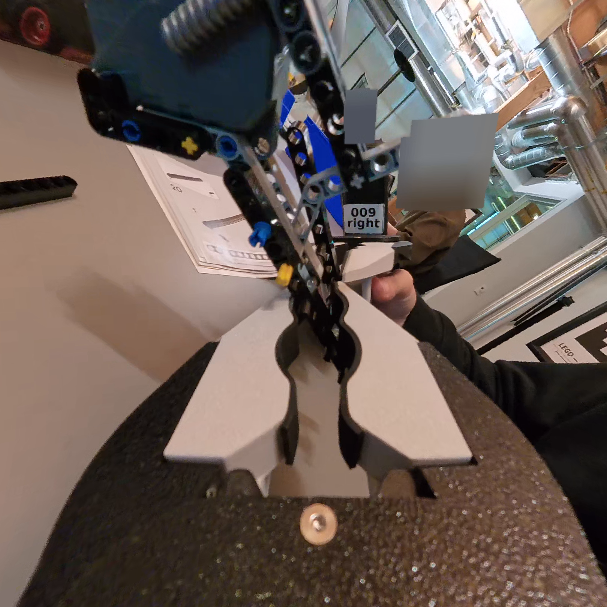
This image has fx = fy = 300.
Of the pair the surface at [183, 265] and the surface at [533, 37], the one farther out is the surface at [533, 37].
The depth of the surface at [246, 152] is 8 centimetres.
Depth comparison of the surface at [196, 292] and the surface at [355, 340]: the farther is the surface at [196, 292].
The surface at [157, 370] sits 15 centimetres from the camera.
